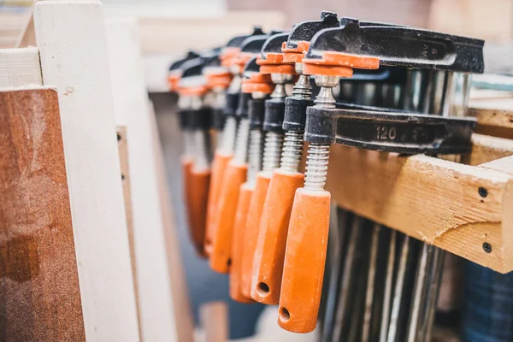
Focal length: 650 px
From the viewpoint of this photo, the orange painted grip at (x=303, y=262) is fifty-seven centimetres away.
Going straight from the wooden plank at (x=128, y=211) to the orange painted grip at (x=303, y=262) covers twenty-four centimetres.
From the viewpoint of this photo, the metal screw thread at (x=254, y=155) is seventy-three centimetres away.
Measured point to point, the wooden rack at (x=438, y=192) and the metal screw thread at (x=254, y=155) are twenty-one centimetres apart.
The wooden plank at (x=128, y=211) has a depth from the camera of seventy-two centimetres.
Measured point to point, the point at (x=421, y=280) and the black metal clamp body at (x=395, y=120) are twenty centimetres apart.
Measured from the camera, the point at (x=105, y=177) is sixty-two centimetres away.
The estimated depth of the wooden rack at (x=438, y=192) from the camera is sixty-one centimetres.
